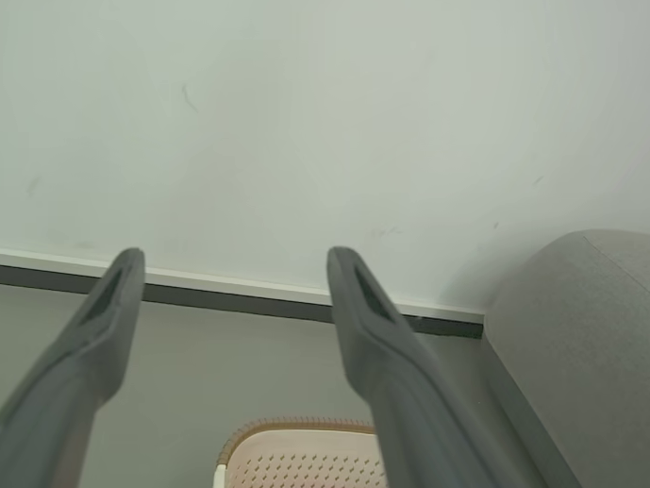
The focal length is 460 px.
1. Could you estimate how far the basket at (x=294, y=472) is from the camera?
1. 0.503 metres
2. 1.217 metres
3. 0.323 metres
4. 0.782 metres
1. 0.503 metres
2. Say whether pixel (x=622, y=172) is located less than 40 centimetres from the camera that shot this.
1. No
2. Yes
1. No
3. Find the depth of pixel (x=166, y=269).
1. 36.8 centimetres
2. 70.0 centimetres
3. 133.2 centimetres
2. 70.0 centimetres
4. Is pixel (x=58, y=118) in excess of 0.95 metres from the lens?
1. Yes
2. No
2. No
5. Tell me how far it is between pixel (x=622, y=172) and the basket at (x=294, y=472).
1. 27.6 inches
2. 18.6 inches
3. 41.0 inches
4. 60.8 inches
1. 27.6 inches
